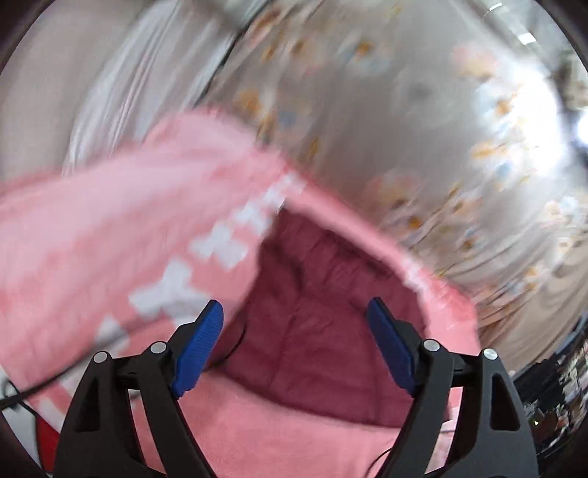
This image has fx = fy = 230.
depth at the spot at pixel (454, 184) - 0.653 metres
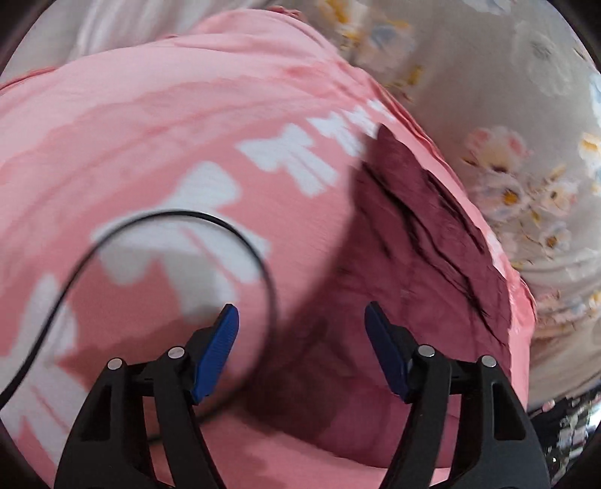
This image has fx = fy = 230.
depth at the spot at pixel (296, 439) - 0.102 metres
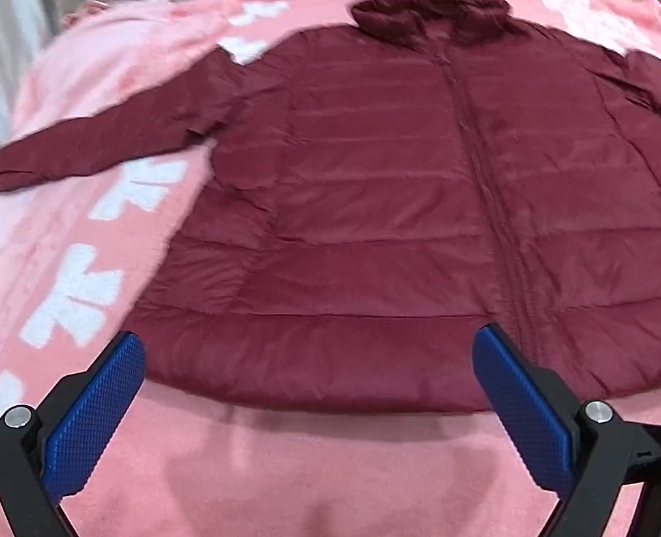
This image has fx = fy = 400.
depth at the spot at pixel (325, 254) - 0.275 metres
